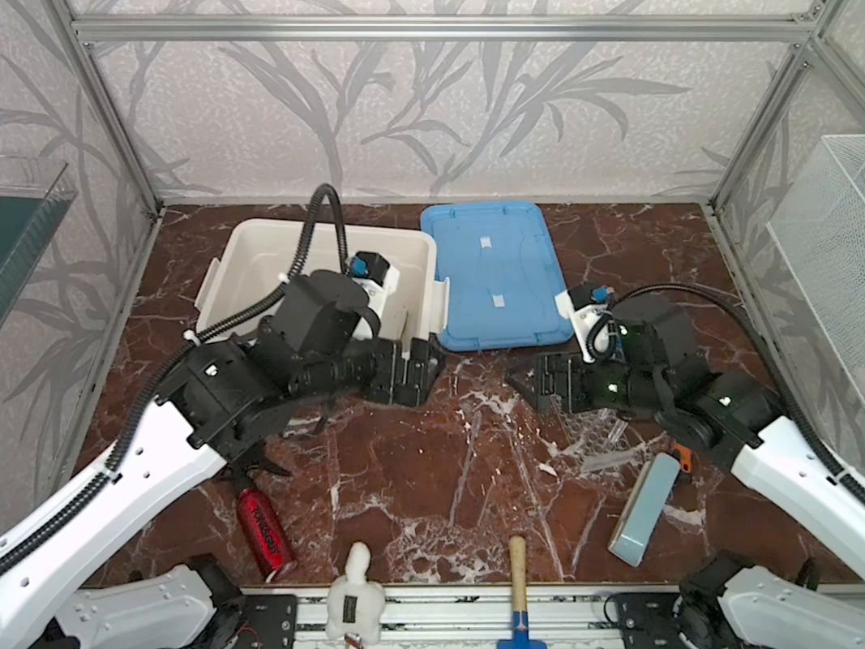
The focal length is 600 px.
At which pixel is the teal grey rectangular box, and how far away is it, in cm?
(630, 539), 78.0 cm
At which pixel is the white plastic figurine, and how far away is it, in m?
(356, 603), 0.737 m
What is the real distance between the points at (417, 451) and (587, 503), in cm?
25.5
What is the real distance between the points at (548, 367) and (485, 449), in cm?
29.8
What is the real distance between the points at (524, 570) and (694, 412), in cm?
38.0
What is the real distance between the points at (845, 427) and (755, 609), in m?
0.48
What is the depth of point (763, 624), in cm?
59.7
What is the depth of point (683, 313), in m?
0.57
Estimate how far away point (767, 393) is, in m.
0.54
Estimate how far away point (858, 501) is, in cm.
45.8
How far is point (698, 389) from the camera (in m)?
0.56
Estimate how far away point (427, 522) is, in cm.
83.7
